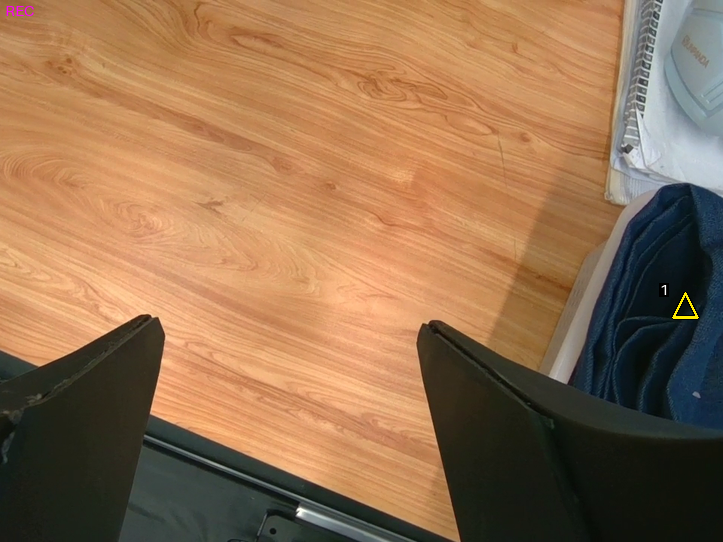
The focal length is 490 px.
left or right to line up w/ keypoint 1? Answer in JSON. {"estimate": "right"}
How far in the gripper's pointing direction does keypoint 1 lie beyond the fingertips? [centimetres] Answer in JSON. {"estimate_cm": 10.0}
